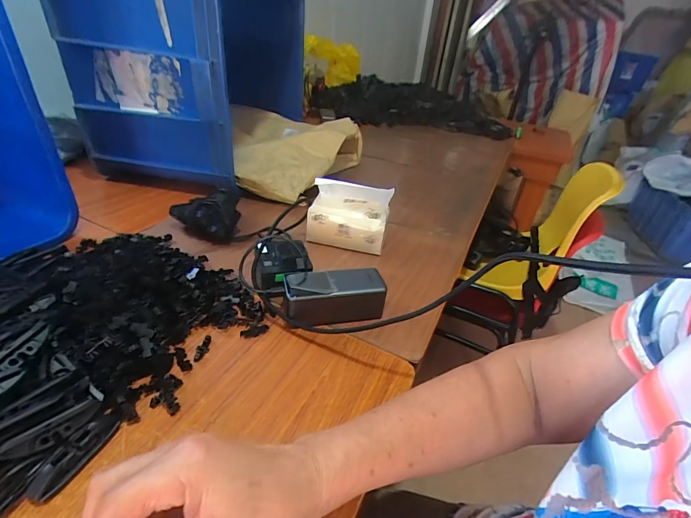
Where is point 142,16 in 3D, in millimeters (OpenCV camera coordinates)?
(-350, -418, 617)

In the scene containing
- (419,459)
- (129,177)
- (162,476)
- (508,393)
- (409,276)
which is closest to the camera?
(162,476)

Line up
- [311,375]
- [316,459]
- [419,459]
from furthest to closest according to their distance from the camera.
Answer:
[311,375], [419,459], [316,459]

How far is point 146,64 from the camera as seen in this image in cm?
64.7

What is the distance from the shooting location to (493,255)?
3.536 ft

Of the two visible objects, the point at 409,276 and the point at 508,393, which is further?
the point at 409,276

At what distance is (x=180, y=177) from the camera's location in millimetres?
749

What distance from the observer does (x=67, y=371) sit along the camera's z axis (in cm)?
34.2

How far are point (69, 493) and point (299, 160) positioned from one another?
0.642 m

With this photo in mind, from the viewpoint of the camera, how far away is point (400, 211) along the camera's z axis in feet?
2.447

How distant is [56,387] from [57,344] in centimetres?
7.9

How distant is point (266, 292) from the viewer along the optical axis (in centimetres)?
45.3

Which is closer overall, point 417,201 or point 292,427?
point 292,427

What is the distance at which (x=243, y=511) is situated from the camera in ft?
0.632

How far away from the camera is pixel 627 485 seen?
7.79 inches

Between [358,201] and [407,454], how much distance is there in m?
0.427

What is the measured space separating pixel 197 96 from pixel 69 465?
0.578m

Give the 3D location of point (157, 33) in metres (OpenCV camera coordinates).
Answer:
(-0.325, -0.391, 0.621)

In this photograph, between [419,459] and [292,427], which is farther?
[292,427]

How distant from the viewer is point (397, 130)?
4.650 feet

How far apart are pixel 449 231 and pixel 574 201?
19.31 inches

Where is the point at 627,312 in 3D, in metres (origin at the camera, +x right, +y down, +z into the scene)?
(0.193, 0.037, 0.245)

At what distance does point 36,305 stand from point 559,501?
0.527m
